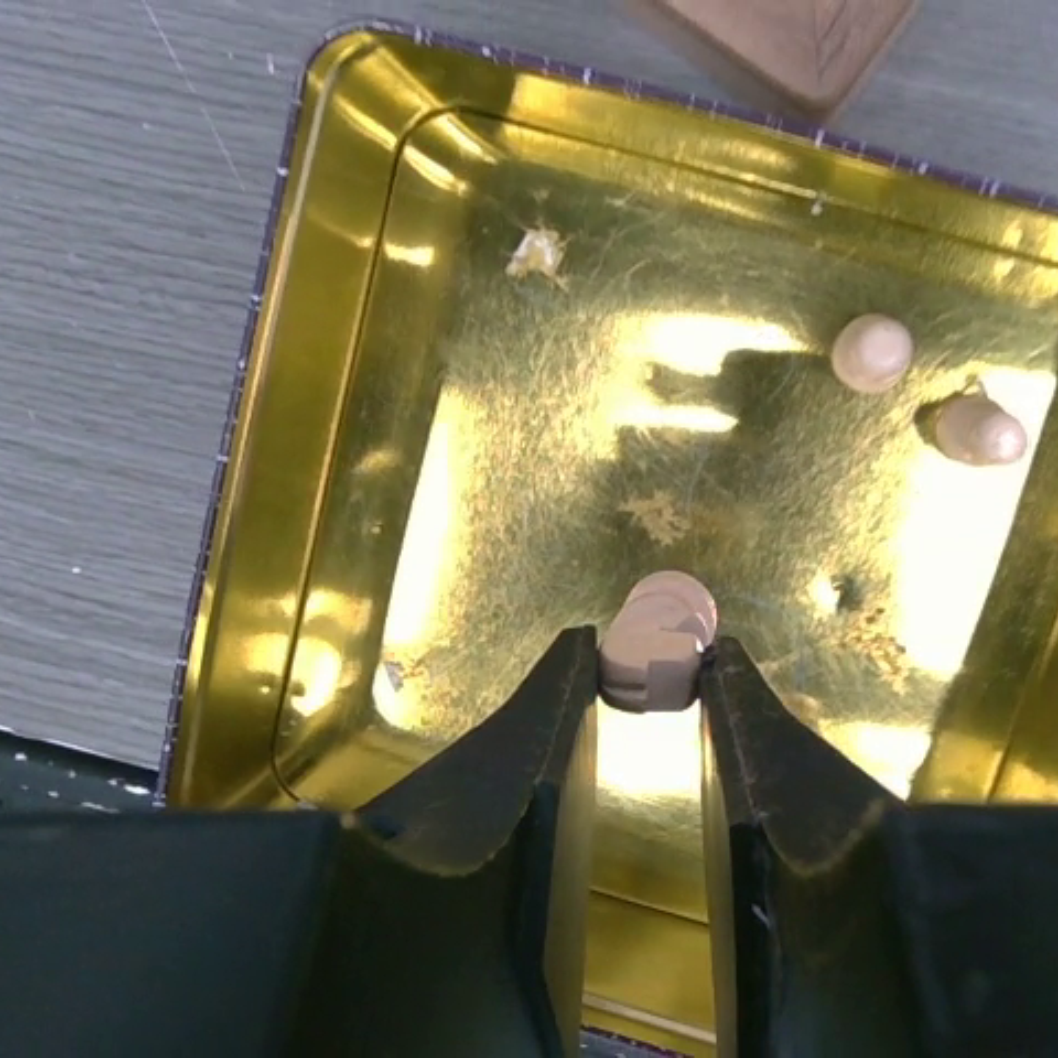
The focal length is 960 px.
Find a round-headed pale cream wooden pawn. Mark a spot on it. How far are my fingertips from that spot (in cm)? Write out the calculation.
Where the fingertips would meet: at (645, 657), depth ≈ 14.9 cm
Round-headed pale cream wooden pawn: at (873, 347), depth ≈ 18.7 cm
Ahead = object depth − fingertip depth = 18.7 − 14.9 = 3.8 cm
Right of the fingertips ≈ 4.4 cm
Down from the fingertips ≈ -5.6 cm
Distance = √(ahead² + right² + down²) = √(3.8² + 4.4² + (-5.6)²) = 8.1 cm
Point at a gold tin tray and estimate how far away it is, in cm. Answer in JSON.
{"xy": [523, 430], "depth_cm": 22.0}
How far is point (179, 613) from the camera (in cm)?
23.7
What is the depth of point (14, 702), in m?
0.244
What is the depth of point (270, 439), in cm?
18.8
